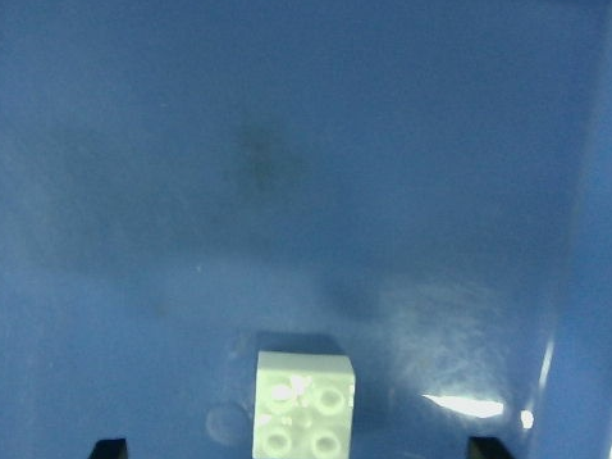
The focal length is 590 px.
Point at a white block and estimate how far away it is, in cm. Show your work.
Location: (304, 408)
Edge pixels: (254, 405), (353, 411)
Span in the image = √((353 - 254)² + (411 - 405)²) = 99 px
Real span ≈ 3.7 cm
Distance from the camera = focal length · real span / span in the image = 590 · 3.7 / 99 = 22.1 cm
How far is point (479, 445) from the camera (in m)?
0.140
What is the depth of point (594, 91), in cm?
22.3
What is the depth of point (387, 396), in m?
0.251
